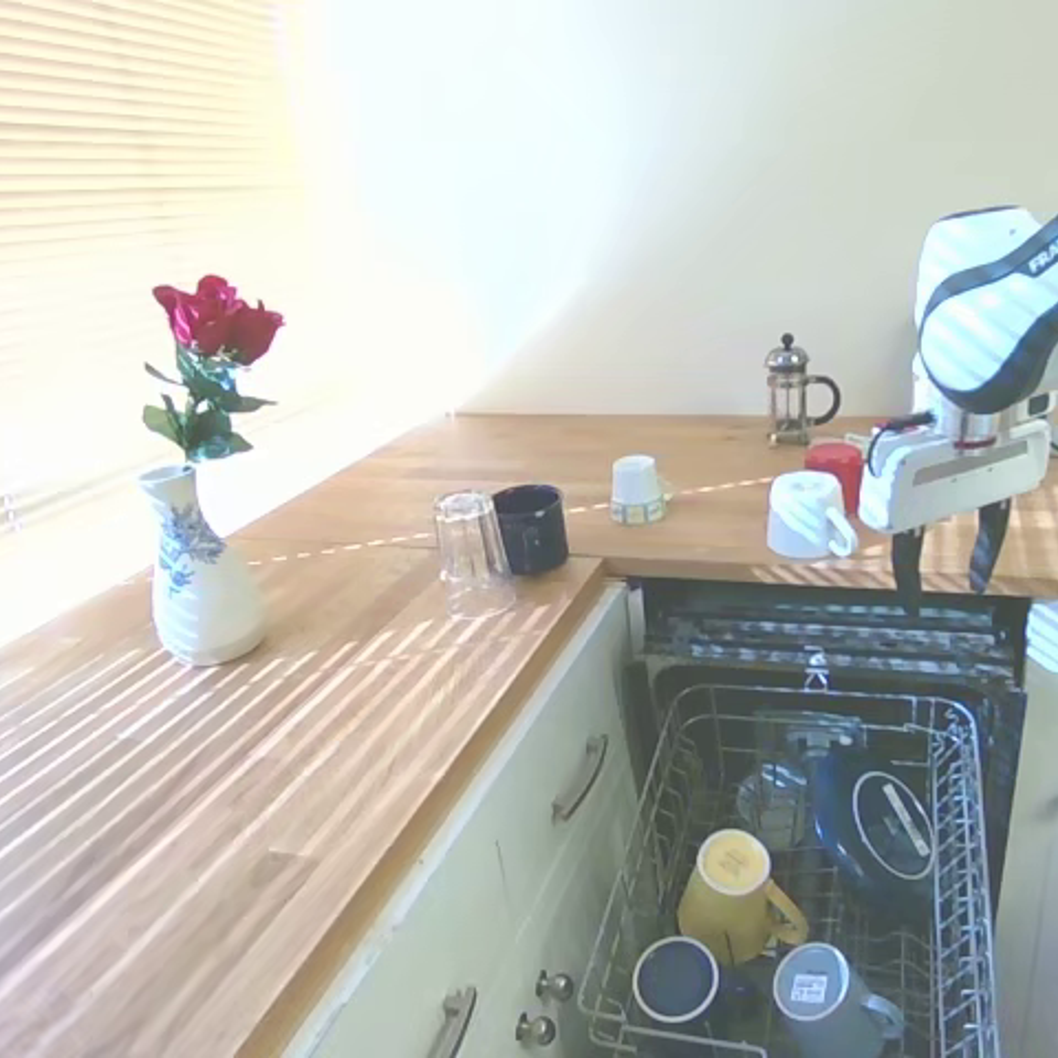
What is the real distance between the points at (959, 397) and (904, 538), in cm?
18.9
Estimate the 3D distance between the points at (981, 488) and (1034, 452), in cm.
6.6
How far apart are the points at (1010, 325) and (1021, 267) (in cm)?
3.6
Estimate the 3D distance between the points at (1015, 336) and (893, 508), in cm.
20.5
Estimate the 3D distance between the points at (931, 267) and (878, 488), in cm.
18.0
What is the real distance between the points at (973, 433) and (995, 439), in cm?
4.5
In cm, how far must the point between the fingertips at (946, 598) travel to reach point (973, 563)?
4.6
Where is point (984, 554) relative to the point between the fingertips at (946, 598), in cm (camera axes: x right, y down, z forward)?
3.5, -4.2, -0.2
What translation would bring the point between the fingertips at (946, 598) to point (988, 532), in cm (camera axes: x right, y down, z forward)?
3.5, -6.3, -1.4
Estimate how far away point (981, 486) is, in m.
0.780
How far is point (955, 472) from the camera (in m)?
0.763
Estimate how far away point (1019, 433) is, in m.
0.766
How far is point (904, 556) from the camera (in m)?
0.783
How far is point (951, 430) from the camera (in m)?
0.729
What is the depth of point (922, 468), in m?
0.743
